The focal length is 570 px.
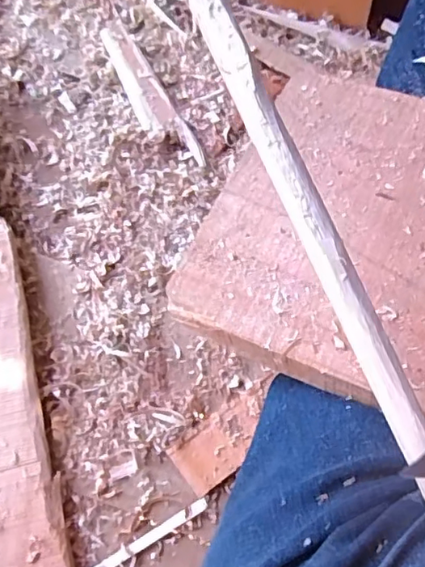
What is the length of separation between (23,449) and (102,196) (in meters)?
0.23

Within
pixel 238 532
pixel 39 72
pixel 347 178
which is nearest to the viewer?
pixel 238 532

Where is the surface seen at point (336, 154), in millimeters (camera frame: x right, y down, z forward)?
(80, -79, 357)

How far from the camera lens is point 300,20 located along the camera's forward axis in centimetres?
59.8

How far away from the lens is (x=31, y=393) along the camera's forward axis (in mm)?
475

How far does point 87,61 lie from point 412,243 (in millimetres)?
421

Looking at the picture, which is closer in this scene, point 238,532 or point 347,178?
point 238,532

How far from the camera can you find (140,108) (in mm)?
569

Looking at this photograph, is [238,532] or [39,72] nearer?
[238,532]

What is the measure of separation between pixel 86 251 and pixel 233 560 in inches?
13.63

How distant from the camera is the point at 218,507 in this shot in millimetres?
444

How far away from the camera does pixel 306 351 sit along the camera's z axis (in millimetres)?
295

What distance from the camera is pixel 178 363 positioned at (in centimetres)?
49.1

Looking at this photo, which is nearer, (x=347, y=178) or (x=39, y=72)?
(x=347, y=178)

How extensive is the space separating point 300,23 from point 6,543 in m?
0.54

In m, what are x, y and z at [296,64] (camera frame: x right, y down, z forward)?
(0.087, -0.213, 0.576)

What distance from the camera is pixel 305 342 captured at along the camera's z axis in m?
0.30

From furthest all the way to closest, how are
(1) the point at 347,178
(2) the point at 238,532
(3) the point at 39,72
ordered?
(3) the point at 39,72 > (1) the point at 347,178 > (2) the point at 238,532

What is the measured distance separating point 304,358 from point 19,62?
0.47 meters

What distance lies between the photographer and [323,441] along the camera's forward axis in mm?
280

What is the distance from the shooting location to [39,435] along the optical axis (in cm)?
46.4

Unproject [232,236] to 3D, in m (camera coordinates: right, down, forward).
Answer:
(0.014, -0.026, 0.343)

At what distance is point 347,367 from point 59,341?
297mm
